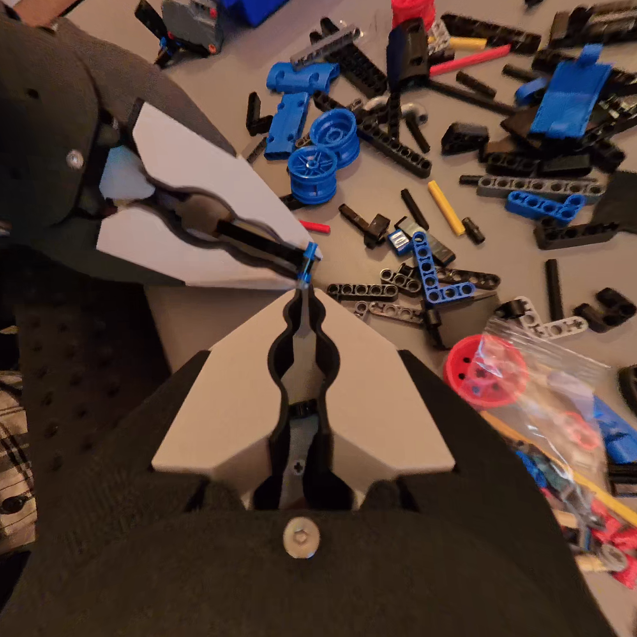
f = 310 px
The spot at x=461, y=467 is how far from the camera in cm? A rough figure will do.
~7 cm
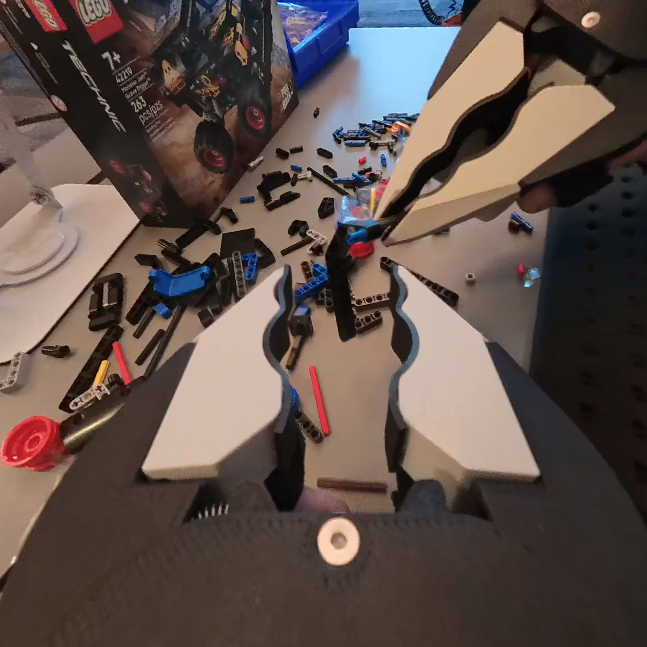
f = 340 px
The spot at x=161, y=287 is how far from the camera in cm? A rough figure will do.
~29 cm
